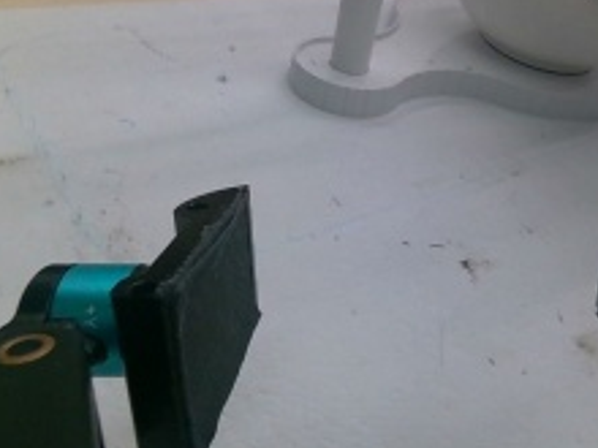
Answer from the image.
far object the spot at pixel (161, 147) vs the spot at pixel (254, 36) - The spot at pixel (254, 36).
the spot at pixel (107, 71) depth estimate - 29.4 cm.
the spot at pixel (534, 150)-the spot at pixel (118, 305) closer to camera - The spot at pixel (118, 305).
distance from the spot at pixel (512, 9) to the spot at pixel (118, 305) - 29.2 cm.
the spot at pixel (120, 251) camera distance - 20.8 cm.
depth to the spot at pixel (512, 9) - 30.3 cm.
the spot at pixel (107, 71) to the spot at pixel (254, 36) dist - 9.0 cm.
